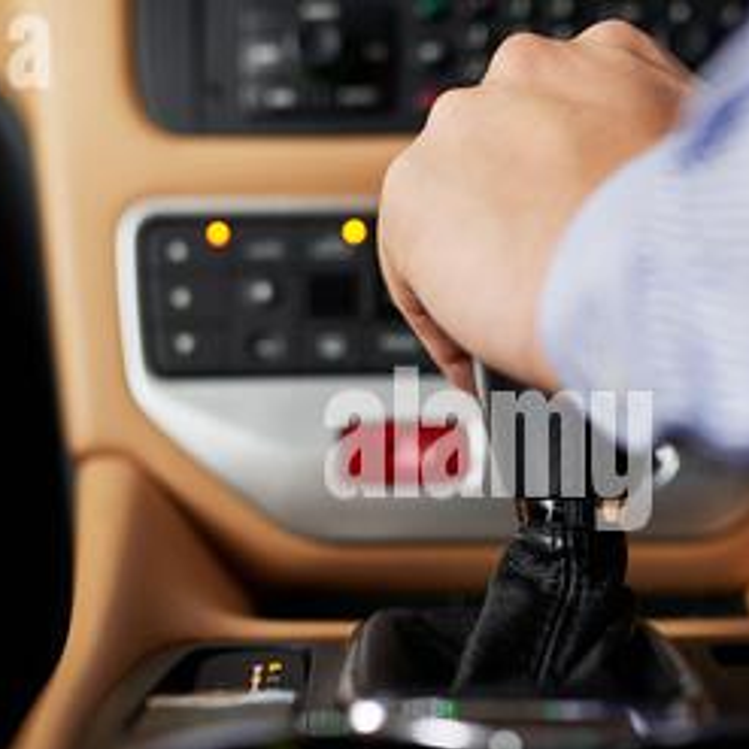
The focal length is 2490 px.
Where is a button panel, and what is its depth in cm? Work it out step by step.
Pixel: (268, 298)
Edges: (137, 280), (413, 335)
Span in the image = √((413 - 137)² + (335 - 280)²) = 281 px
True span ≈ 9.7 cm
Depth = focal length × true span / span in the image = 2490 × 9.7 / 281 = 86.0 cm
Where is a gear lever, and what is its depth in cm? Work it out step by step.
Pixel: (529, 598)
Edges: (459, 695), (589, 432)
Span in the image = √((589 - 459)² + (695 - 432)²) = 293 px
True span ≈ 8.9 cm
Depth = focal length × true span / span in the image = 2490 × 8.9 / 293 = 75.6 cm
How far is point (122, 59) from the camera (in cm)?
86.1
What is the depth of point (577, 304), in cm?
59.9
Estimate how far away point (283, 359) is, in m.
0.863
